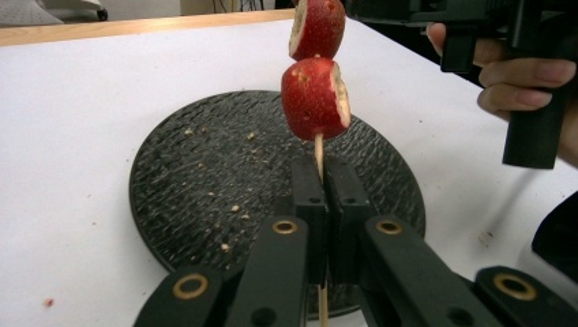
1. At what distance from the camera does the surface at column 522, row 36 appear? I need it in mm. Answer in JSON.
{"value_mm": 158}
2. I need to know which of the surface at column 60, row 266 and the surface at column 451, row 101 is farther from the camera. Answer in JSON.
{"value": "surface at column 451, row 101"}
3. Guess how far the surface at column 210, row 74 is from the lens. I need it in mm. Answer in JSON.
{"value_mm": 334}
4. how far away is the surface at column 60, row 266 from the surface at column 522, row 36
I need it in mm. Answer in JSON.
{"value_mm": 283}
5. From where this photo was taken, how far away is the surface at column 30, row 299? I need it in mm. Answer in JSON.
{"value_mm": 150}
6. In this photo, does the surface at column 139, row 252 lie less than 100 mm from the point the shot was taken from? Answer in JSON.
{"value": false}
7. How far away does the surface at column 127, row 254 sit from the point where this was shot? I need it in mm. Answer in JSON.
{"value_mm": 174}
